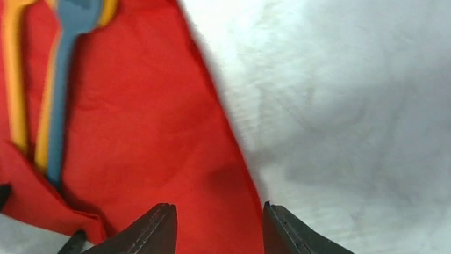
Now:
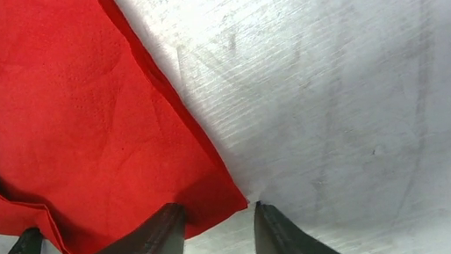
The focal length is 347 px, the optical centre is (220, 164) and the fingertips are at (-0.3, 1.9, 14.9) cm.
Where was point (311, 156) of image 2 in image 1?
[355, 194]
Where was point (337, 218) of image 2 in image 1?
[367, 247]
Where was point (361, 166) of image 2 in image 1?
[396, 207]
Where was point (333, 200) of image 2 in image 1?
[366, 233]
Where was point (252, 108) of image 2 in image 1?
[314, 148]
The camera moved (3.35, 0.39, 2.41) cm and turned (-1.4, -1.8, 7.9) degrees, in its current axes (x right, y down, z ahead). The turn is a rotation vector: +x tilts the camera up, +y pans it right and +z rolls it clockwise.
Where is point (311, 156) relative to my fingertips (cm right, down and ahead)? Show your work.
Match in image 1: (355, 194)
Lens distortion: small
Corrected for the turn = (355, 194) rotated by (1.4, 1.8, -7.9) degrees = (370, 166)
Parallax in x = 370 - 311 = 59 px
Pixels from centre = 370 - 220 = 150 px
Depth = (focal length * move right - pixels from centre * move ahead) / parallax = (347 * 3.35 - 150 * 2.41) / 59 = (1162.45 - 361.5) / 59 = 800.95 / 59 = 13.6 cm
Right of the camera = (x - centre x) * depth / focal length = (311 - 220) * 13.6 / 347 = 3.6 cm
Down from the camera = (y - centre y) * depth / focal length = (156 - 164) * 13.6 / 347 = -0.3 cm
Offset = (right, down, depth) - fingertips = (3.6, -0.3, 13.6) - (-0.3, 1.9, 14.9) = (3.9, -2.2, -1.3) cm
Between the fingers? no
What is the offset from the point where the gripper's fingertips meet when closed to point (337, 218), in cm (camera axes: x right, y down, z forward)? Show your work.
Match in image 1: (367, 247)
Lens distortion: small
Corrected for the turn = (367, 247) rotated by (1.4, 1.8, -7.9) degrees = (389, 217)
Parallax in x = 389 - 337 = 52 px
Pixels from centre = 389 - 220 = 169 px
Depth = (focal length * move right - pixels from centre * move ahead) / parallax = (347 * 3.35 - 169 * 2.41) / 52 = (1162.45 - 407.29) / 52 = 755.16 / 52 = 14.5 cm
Right of the camera = (x - centre x) * depth / focal length = (337 - 220) * 14.5 / 347 = 4.9 cm
Down from the camera = (y - centre y) * depth / focal length = (218 - 164) * 14.5 / 347 = 2.3 cm
Offset = (right, down, depth) - fingertips = (4.9, 2.3, 14.5) - (-0.3, 1.9, 14.9) = (5.2, 0.4, -0.4) cm
Between the fingers? no
